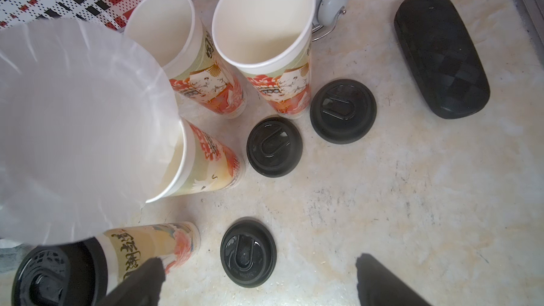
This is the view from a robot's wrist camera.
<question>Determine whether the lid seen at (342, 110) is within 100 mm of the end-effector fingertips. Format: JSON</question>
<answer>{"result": false}</answer>
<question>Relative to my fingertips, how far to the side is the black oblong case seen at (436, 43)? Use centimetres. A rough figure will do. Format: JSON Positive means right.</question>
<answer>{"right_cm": 21}</answer>
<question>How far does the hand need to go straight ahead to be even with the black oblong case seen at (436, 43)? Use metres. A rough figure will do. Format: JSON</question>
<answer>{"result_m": 0.22}</answer>
